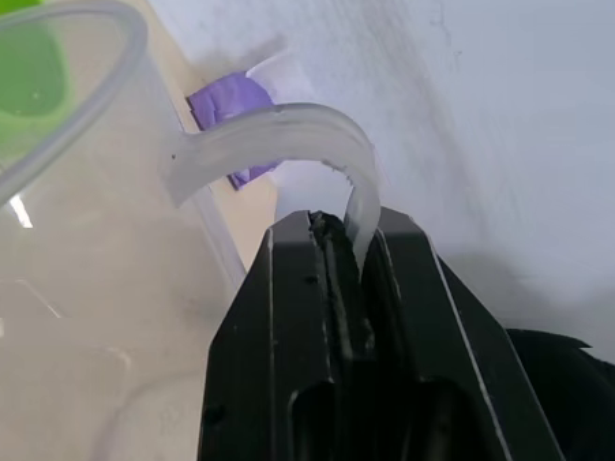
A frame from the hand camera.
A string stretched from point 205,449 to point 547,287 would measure 95.7 centimeters.
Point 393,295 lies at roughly 6.5 centimeters from the camera.
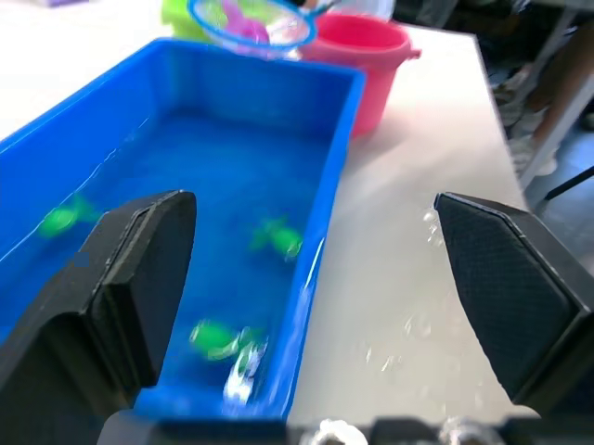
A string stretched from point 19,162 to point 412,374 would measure 25.1 centimeters.
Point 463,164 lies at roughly 36.2 centimeters from the camera.
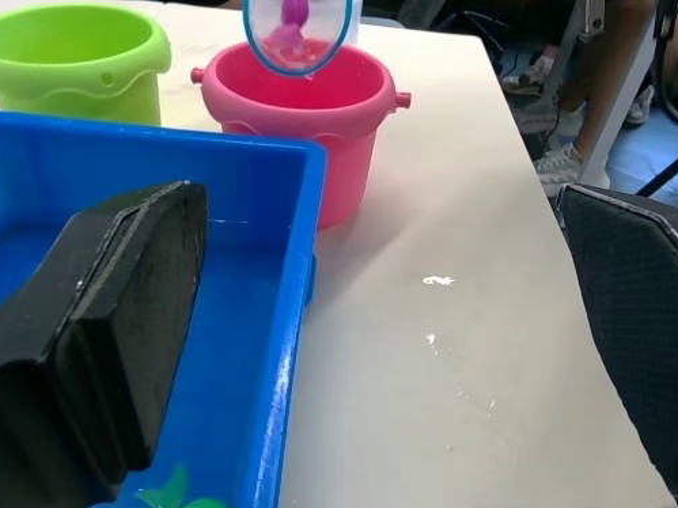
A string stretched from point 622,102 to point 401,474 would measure 121.8 centimeters.
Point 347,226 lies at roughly 34.5 centimeters from the camera.
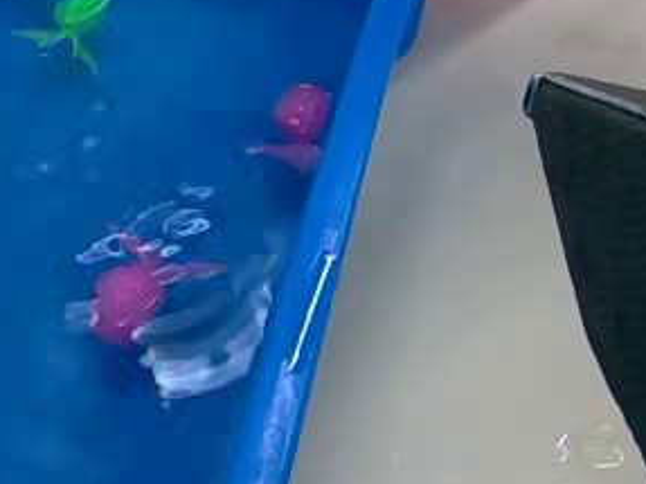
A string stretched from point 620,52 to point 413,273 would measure 14.7 centimeters.
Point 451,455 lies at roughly 22.6 centimeters from the camera.
